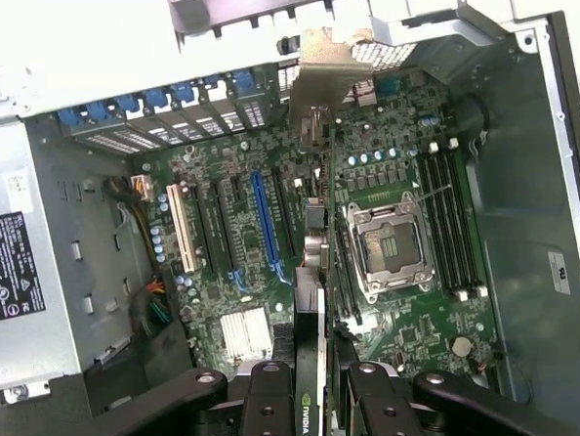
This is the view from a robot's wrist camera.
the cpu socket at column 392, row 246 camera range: 38.1cm
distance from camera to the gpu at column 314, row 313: 13.4cm
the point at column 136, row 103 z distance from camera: 26.5cm
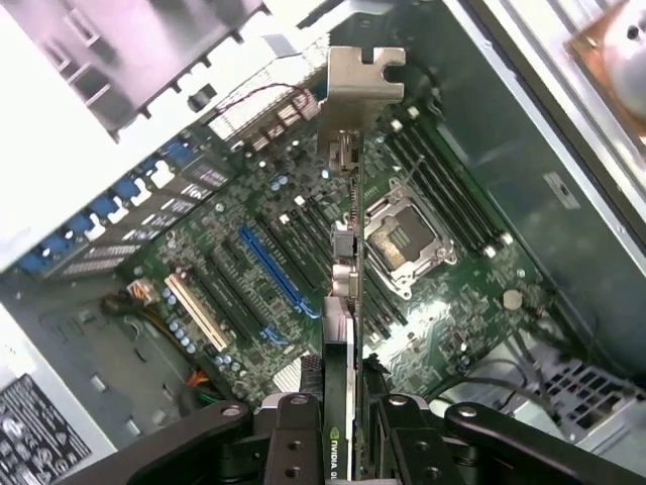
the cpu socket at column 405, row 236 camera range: 38.2cm
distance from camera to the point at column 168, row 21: 39.2cm
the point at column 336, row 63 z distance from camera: 12.0cm
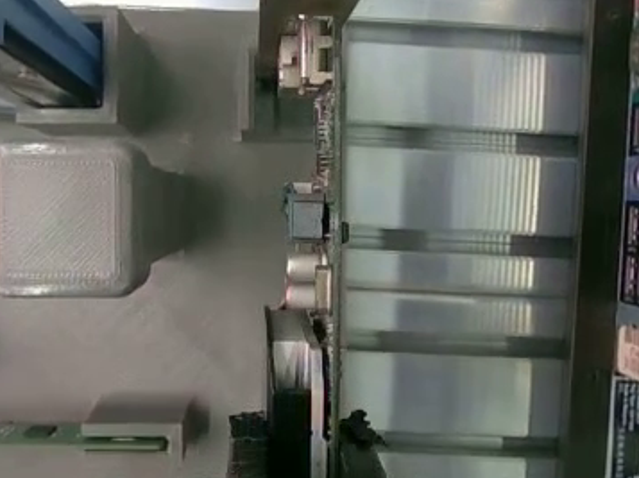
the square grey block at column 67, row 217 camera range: 12.3cm
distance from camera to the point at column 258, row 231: 26.7cm
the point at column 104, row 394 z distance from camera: 26.6cm
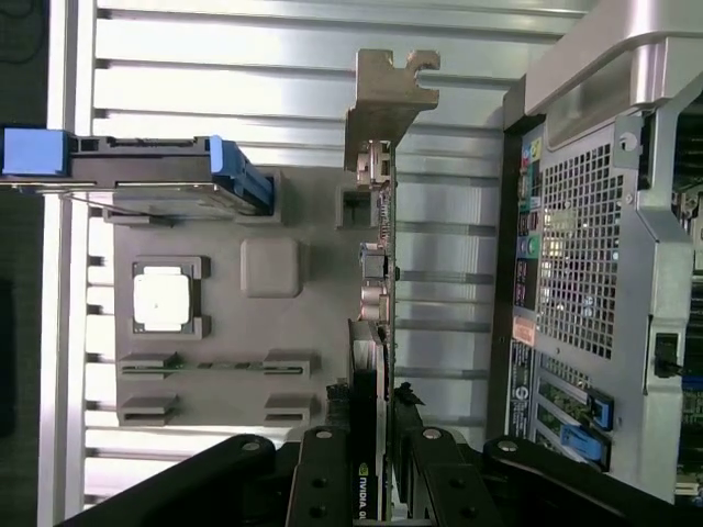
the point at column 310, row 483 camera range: 8.4cm
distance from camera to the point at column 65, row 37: 34.9cm
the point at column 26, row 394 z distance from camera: 123.0cm
